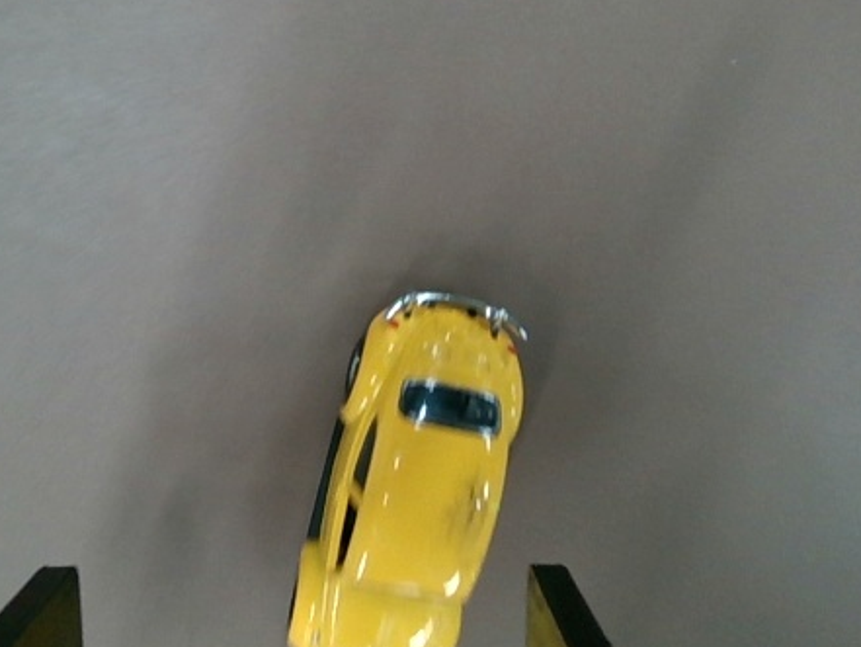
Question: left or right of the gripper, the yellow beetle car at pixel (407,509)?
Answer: Right

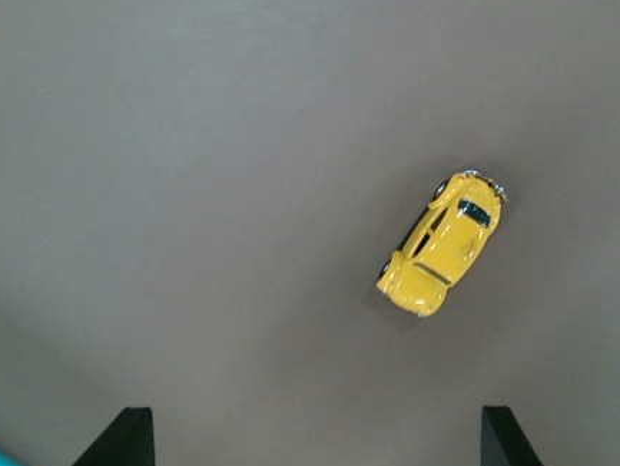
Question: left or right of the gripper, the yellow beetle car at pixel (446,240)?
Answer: Right

